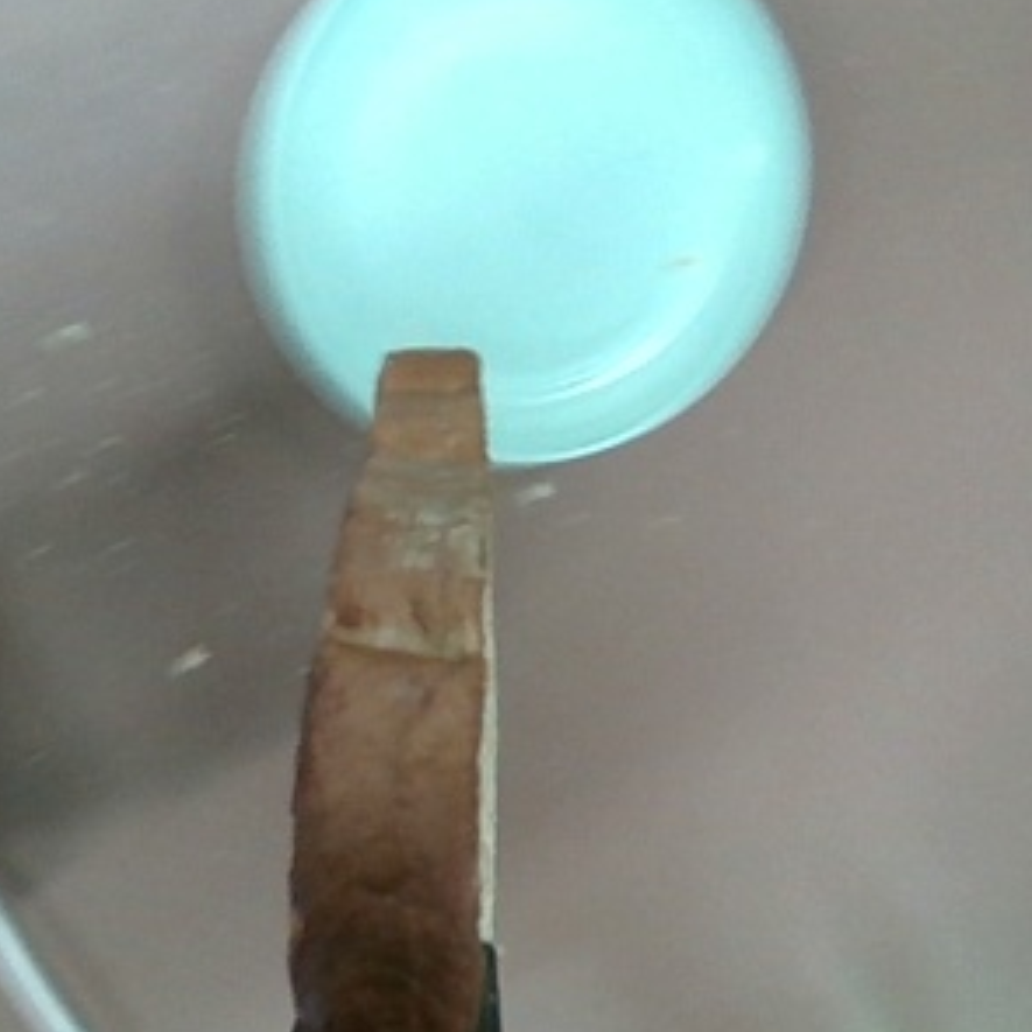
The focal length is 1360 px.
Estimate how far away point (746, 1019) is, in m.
0.66
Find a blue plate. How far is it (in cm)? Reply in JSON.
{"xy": [529, 148], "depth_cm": 49.2}
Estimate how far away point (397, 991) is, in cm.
12.3
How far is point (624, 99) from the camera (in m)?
0.49
